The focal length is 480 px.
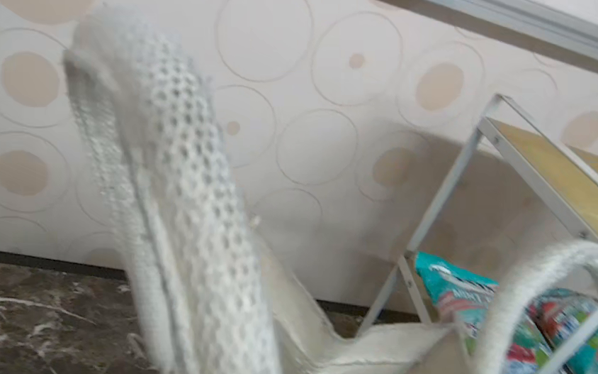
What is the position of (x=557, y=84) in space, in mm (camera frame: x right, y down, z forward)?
(310, -118, 626)

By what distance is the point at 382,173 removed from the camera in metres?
0.647

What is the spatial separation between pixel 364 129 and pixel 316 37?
0.133 m

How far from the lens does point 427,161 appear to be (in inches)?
25.63

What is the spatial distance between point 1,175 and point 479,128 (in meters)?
0.520

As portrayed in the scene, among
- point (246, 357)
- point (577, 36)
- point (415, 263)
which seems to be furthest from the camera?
point (577, 36)

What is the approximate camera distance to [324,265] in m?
0.715

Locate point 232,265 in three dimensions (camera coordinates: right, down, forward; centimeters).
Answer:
(-1.0, 1.1, 7.0)

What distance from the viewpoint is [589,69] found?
2.043ft

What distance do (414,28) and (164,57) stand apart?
512 millimetres

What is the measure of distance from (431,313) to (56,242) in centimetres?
45.2

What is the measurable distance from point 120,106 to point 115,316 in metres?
0.526

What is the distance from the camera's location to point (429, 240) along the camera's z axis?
736mm

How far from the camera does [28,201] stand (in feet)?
1.780

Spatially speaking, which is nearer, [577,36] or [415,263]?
[415,263]

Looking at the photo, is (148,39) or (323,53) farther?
(323,53)

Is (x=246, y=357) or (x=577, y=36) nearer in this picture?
(x=246, y=357)

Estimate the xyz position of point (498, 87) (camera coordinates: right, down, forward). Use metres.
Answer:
(0.236, -0.113, 0.609)

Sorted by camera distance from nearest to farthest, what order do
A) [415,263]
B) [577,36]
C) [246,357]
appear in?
[246,357] → [415,263] → [577,36]

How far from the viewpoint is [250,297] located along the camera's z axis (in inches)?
2.81

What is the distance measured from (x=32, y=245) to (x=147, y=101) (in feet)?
1.979

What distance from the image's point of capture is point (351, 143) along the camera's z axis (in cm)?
60.9

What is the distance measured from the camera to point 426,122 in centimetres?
61.6
